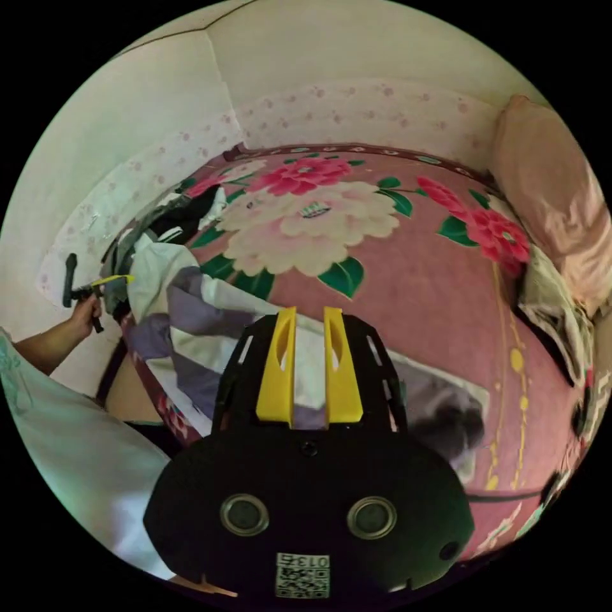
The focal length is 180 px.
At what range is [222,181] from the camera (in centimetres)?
123.0

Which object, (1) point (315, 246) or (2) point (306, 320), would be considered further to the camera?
(1) point (315, 246)

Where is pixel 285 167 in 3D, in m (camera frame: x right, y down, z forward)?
(-0.165, -1.092, 1.103)

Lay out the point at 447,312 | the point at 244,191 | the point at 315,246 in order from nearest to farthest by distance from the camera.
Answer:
the point at 447,312, the point at 315,246, the point at 244,191

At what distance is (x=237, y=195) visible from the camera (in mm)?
932

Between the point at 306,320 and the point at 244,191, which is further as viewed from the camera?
the point at 244,191

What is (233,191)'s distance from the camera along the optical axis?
99.9cm

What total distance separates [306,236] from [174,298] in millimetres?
455

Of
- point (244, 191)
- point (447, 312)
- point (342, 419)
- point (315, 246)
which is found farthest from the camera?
point (244, 191)

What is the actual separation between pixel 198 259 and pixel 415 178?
1.262 m

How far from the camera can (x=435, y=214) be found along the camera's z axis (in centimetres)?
58.1

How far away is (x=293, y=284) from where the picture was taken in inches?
18.74

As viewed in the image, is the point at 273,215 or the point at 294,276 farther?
the point at 273,215

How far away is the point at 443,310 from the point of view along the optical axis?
37.8 cm

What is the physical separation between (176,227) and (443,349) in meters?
1.228

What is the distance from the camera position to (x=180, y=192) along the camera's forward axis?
142.3cm

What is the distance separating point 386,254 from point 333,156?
4.116 ft

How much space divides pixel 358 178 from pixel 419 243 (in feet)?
2.038

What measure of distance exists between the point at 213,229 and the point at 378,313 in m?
0.814

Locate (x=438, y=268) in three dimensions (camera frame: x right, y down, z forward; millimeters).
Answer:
(399, -124, 442)

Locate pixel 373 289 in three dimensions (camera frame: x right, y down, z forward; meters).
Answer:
(0.167, -0.051, 0.431)

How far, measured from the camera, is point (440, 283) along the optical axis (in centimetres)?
41.7

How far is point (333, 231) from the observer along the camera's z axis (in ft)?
1.894
